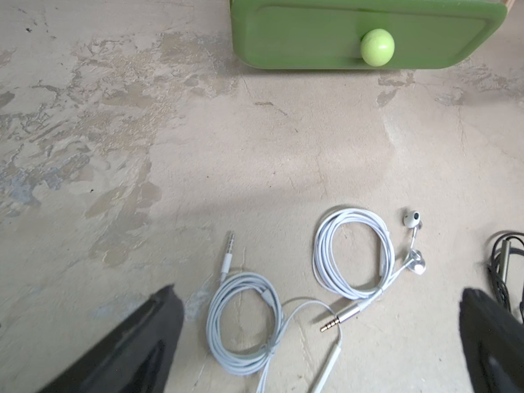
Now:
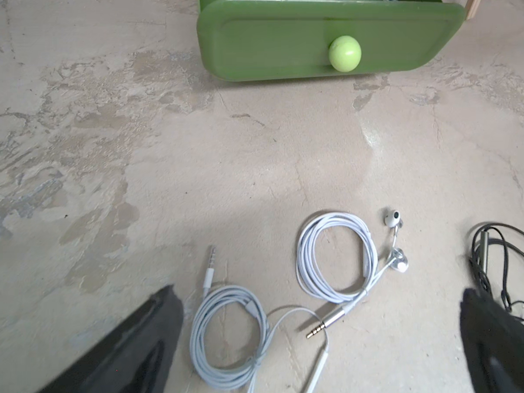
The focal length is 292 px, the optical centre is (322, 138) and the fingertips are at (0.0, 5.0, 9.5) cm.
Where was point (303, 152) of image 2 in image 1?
[325, 145]
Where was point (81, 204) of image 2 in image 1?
[107, 180]
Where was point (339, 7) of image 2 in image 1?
out of view
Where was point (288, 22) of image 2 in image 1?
[323, 11]
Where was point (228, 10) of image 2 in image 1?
out of view
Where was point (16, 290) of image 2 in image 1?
[43, 258]
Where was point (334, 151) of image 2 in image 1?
[356, 146]
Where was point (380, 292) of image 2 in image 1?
[396, 292]
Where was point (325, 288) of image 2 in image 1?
[340, 284]
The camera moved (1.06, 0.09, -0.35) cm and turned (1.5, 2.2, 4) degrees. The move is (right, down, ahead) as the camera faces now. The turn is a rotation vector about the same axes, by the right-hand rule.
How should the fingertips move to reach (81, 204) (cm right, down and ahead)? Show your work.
Same point in image 1: (107, 180)
Lens distortion: small
Without the rotation = (107, 180) rotated by (-1.5, -2.2, -4) degrees = (92, 205)
Parallax in x = 92 − 81 = 11 px
Pixels from centre = 92 − 322 = -230 px
Depth = (focal length × move right − pixels from centre × move ahead) ÷ parallax = (292 × 1.06 − (-230) × (-0.35)) ÷ 11 = (309.52 − 80.5) ÷ 11 = 229.02 ÷ 11 = 20.8 cm
Right of the camera ≈ -17.2 cm
Down from the camera ≈ 4.5 cm
Offset = (right, down, depth) − fingertips = (-17.2, 4.5, 20.8) − (0.0, 5.0, 9.5) = (-17.2, -0.5, 11.3) cm
Would closing now pinch that exact spot? no
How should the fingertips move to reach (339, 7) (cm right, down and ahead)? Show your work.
Same point in image 1: out of view, so can't triangulate
Depth ≈ 18.2 cm
Right of the camera ≈ 1.0 cm
Down from the camera ≈ -7.7 cm
Offset = (right, down, depth) − fingertips = (1.0, -7.7, 18.2) − (0.0, 5.0, 9.5) = (1.0, -12.7, 8.7) cm
Would closing now pinch that exact spot? no
